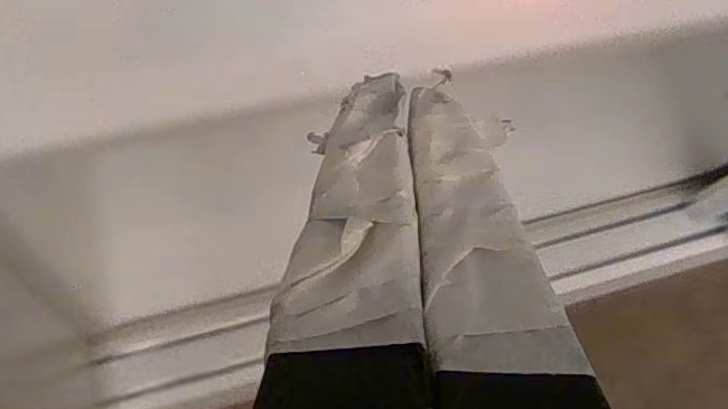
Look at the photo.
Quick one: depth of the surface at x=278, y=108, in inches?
Close to 15.4in.

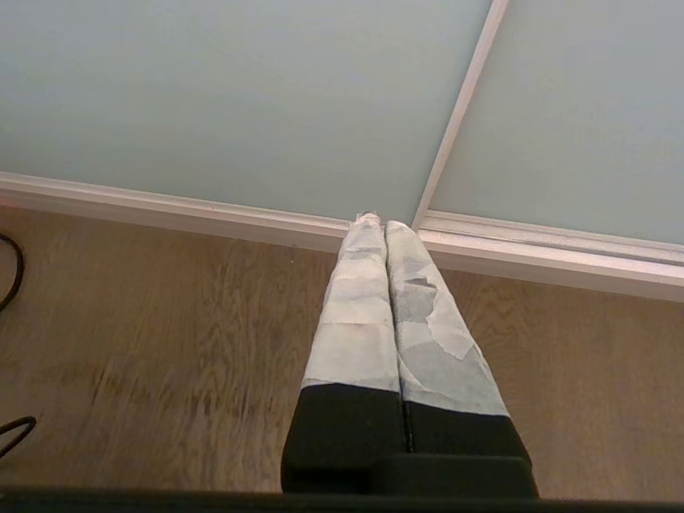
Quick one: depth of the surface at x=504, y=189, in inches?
Close to 22.7in.

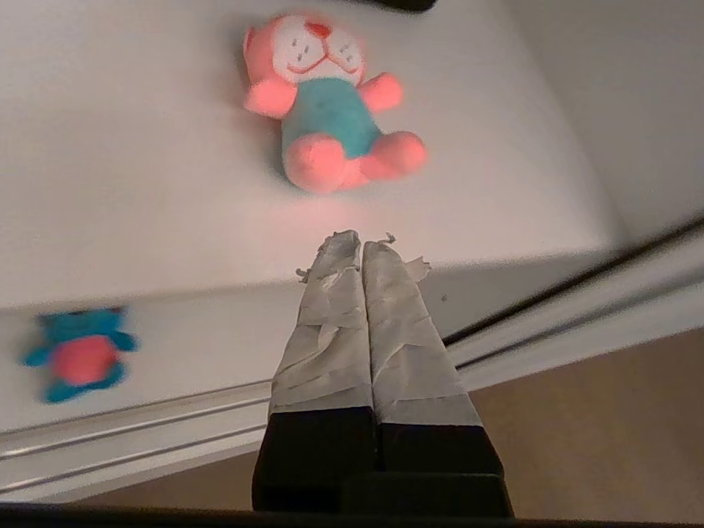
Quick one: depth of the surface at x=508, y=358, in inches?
Close to 31.1in.

